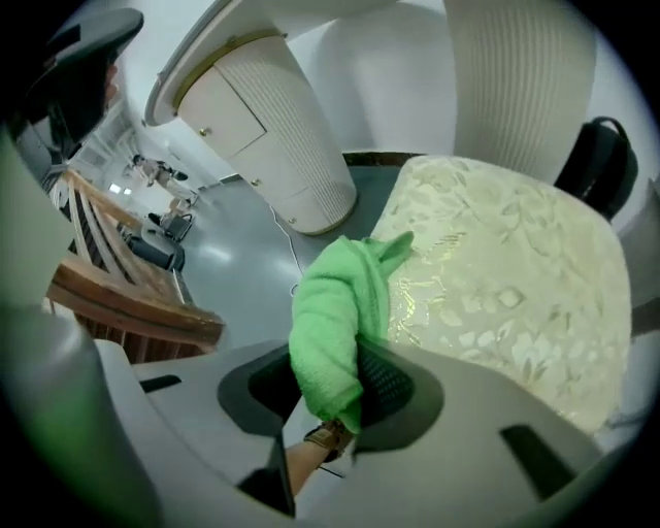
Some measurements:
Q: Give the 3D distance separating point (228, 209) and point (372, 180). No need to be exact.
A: 142 centimeters
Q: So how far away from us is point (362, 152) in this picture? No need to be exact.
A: 75 centimeters
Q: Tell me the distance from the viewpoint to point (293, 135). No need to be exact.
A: 37 centimeters
